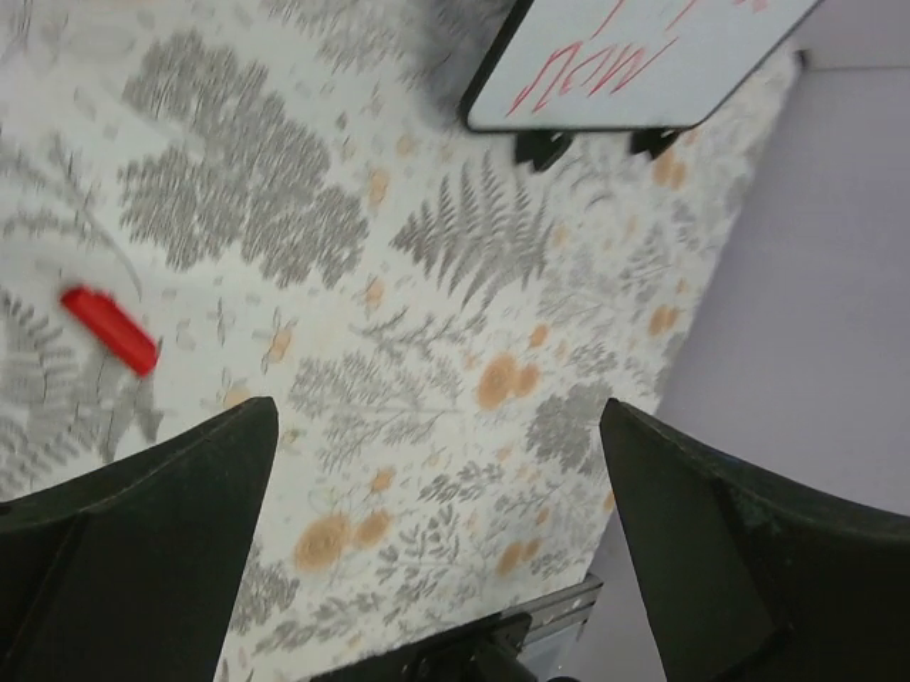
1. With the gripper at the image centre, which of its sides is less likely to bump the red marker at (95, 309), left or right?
Right
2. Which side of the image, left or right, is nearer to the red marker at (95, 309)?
Left
